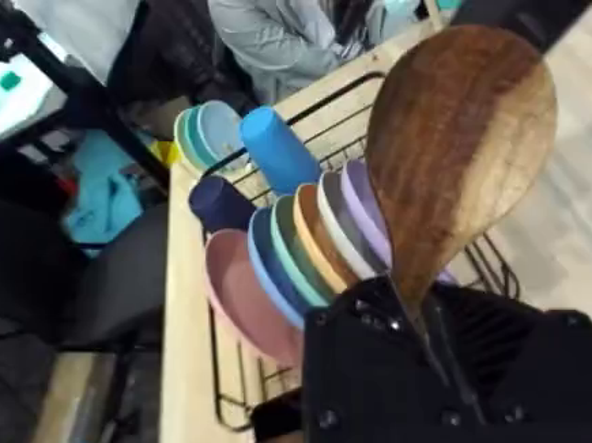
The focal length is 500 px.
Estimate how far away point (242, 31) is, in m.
1.229
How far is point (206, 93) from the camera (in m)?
1.913
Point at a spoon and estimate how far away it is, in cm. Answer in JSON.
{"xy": [455, 151], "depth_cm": 17.7}
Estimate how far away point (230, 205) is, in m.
0.575
